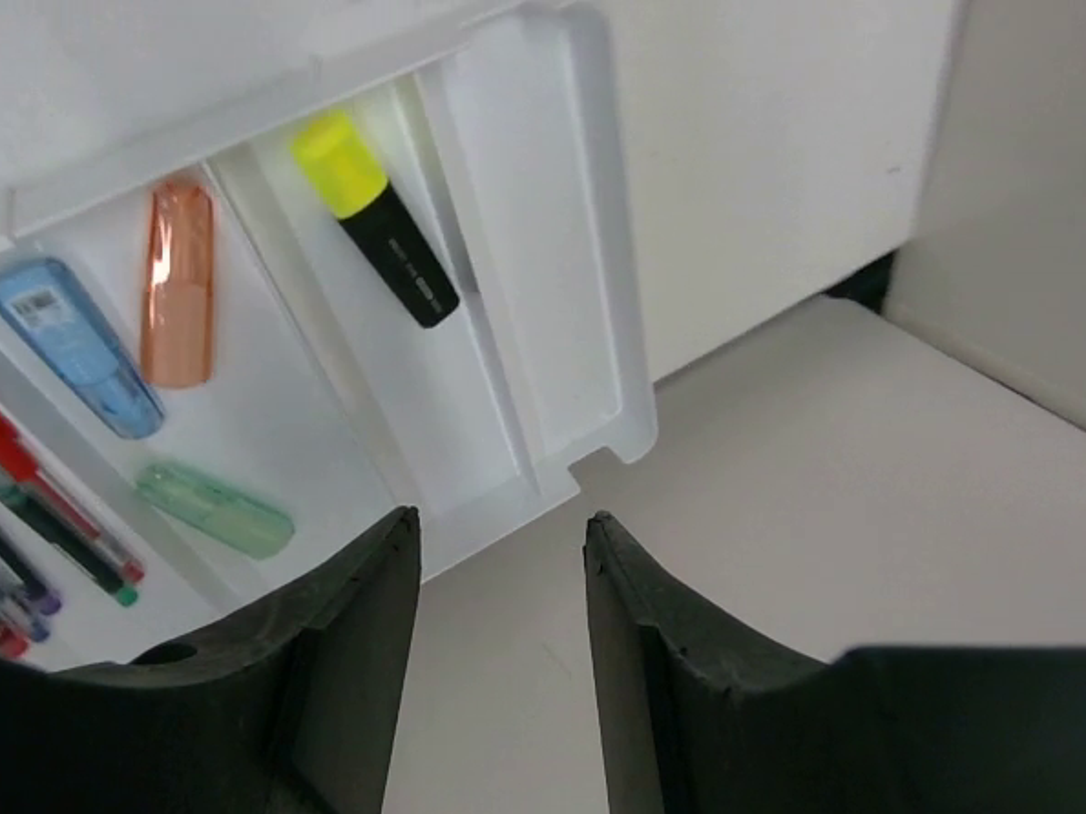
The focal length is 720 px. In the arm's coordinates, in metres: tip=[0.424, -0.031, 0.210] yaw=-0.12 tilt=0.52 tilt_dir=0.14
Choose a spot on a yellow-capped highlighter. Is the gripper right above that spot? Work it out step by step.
Yellow-capped highlighter: at (333, 154)
Where the gripper would land: (271, 178)
Offset right in the image ≈ 0.022 m
Offset up in the image ≈ 0.011 m
Image right, in the arm's axes = (cos(yaw), sin(yaw)) = (cos(-0.12), sin(-0.12)) = (0.993, -0.120)
Image up, in the arm's axes = (-sin(yaw), cos(yaw)) = (0.120, 0.993)
Move = offset right · image right + offset up · image up = 0.022 · (0.993, -0.120) + 0.011 · (0.120, 0.993) = (0.023, 0.008) m
Target = tip + move = (0.424, -0.031) + (0.023, 0.008) = (0.447, -0.023) m
Length of the move = √(0.023² + 0.008²) = 0.024 m
Lined up (within 0.02 m)? 0.024 ≥ 0.02, so no
